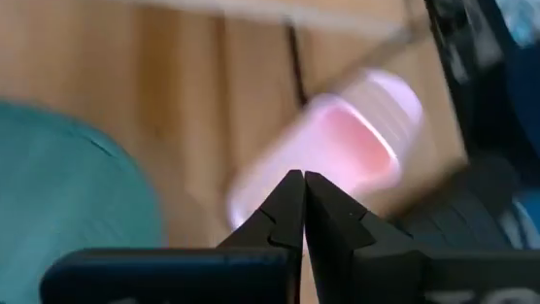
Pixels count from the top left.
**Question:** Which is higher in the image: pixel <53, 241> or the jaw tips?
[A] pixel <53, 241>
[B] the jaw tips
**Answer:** B

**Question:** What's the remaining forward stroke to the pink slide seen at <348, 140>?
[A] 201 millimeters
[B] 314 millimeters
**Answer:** A

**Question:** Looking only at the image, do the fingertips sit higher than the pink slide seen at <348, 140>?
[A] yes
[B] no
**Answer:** B

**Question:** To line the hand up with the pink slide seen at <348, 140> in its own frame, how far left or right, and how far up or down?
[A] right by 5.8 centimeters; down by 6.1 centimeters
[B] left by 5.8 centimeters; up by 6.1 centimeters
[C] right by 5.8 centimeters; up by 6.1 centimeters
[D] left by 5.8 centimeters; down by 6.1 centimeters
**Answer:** A

